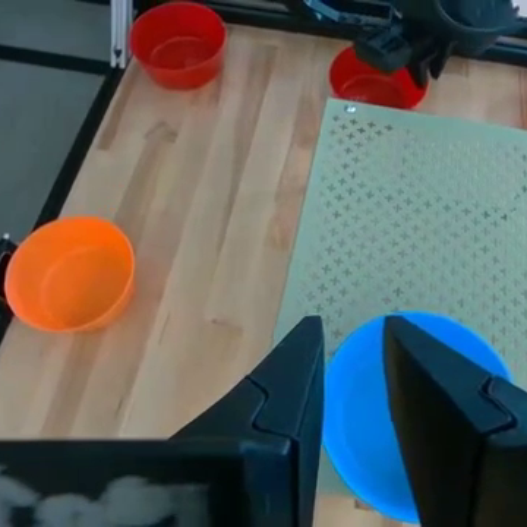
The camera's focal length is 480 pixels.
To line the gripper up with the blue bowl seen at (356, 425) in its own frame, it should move 1.1 cm to the right and 12.8 cm down.
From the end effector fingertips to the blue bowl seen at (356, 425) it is 18.0 cm.
